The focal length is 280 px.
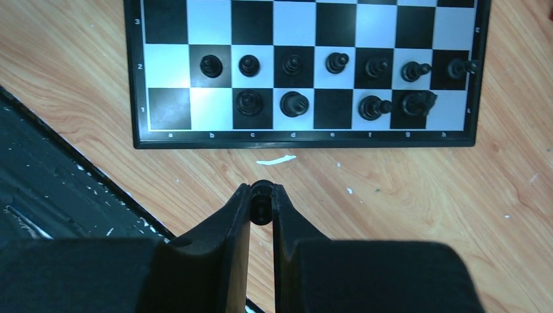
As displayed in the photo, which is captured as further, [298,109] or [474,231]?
[474,231]

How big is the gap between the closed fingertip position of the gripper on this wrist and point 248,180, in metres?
0.09

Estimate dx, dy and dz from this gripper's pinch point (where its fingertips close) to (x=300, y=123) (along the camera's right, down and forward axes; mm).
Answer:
(26, -44, 71)

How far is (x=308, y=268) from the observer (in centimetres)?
3.2

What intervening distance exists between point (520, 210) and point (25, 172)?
1.451ft

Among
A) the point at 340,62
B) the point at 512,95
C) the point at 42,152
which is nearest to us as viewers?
the point at 340,62

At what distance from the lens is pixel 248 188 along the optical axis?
136 mm

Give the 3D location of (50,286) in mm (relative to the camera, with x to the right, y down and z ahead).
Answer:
(-24, 14, 30)

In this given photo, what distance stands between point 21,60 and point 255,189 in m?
0.22

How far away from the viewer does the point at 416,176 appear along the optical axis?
252 mm

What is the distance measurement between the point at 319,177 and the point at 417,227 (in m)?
0.11

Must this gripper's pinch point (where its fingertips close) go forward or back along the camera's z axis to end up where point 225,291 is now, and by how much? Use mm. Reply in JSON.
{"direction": "back", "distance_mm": 84}

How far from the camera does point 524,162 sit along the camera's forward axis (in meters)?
0.26

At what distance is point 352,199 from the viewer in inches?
9.87

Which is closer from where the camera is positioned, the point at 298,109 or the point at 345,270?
the point at 345,270

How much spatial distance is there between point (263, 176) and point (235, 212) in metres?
0.14

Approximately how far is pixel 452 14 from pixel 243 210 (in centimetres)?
22.8

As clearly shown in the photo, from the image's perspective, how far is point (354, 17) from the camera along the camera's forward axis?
0.21m

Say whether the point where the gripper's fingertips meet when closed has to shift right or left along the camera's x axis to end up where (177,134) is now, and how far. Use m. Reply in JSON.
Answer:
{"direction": "left", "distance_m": 0.068}

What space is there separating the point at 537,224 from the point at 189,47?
0.35 m

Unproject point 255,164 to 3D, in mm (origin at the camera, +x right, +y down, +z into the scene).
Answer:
(-16, 8, 240)

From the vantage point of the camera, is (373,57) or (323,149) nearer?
(373,57)

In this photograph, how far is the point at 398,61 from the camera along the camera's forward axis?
218 mm

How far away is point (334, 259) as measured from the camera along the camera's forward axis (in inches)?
1.26

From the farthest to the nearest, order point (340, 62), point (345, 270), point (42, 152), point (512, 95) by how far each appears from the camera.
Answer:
point (512, 95), point (42, 152), point (340, 62), point (345, 270)

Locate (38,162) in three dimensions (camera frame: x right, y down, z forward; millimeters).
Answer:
(-192, 6, 226)

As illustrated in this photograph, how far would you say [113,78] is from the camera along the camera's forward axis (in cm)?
22.1
